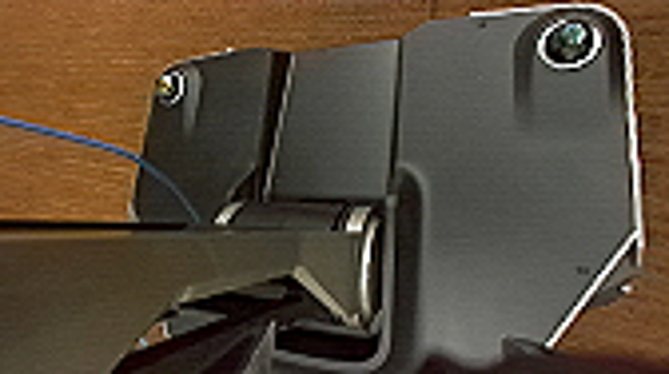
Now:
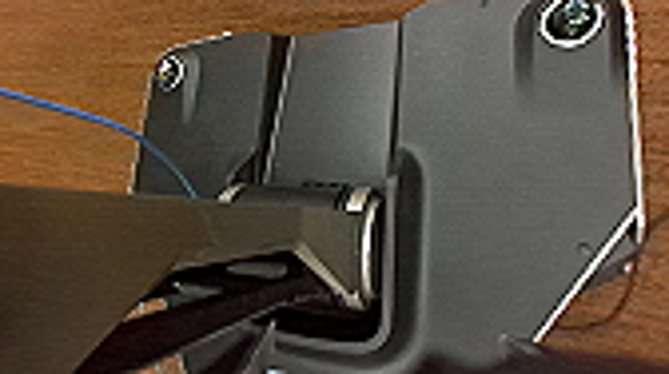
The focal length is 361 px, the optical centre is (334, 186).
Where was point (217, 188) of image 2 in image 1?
[217, 205]
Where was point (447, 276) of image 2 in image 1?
[447, 297]
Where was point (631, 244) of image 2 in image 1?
[630, 267]
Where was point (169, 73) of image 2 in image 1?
[170, 88]
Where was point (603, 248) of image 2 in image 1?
[602, 271]
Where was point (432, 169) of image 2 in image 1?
[431, 189]
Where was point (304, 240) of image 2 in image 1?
[304, 265]
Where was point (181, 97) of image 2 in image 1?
[181, 113]
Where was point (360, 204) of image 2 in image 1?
[360, 224]
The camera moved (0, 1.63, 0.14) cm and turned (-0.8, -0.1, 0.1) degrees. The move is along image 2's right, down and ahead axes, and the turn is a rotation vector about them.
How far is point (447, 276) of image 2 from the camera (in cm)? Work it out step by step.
In image 1: (447, 297)
Lens distortion: small
Without the rotation = (447, 297) rotated by (0.8, 0.1, -0.1) degrees = (447, 291)
Disparity in y = 291 - 276 = 15 px
Pixels from centre = 291 - 186 = 105 px
Depth = (focal length * move down - pixels from centre * move ahead) / disparity = (361 * 1.63 - 105 * 0.14) / 15 = (588.43 - 14.7) / 15 = 573.73 / 15 = 38.2 cm
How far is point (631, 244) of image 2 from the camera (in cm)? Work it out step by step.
In image 1: (630, 267)
Lens distortion: small
Without the rotation = (630, 267) rotated by (0.8, 0.1, -0.1) degrees = (630, 261)
Disparity in y = 261 - 244 = 17 px
Pixels from centre = 261 - 186 = 75 px
Depth = (focal length * move down - pixels from centre * move ahead) / disparity = (361 * 1.63 - 75 * 0.14) / 17 = (588.43 - 10.5) / 17 = 577.93 / 17 = 34.0 cm
